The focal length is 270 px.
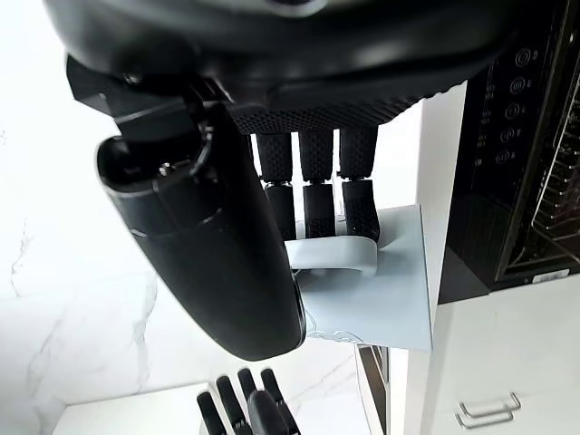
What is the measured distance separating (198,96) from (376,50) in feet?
0.11

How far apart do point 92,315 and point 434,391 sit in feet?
3.36

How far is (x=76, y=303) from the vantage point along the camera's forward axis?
2.917ft

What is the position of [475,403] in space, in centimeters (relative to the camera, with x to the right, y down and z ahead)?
(42.4, 40.6, 61.9)

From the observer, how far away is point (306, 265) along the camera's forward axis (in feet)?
0.42

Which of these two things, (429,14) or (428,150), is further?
(428,150)

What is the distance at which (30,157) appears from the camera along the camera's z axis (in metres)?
0.68

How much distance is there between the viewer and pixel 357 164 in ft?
0.42

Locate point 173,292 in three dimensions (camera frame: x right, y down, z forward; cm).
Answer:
(-2.9, 1.6, 6.8)

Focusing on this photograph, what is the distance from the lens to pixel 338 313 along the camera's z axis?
137 mm

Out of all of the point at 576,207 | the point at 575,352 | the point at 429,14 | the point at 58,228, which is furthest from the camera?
the point at 58,228

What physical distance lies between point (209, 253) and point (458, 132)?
289 mm

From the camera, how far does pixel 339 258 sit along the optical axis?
0.394ft

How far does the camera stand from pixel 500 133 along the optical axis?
0.31m

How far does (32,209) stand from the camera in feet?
2.43

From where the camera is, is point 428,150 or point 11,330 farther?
point 11,330

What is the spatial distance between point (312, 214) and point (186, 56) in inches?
4.20
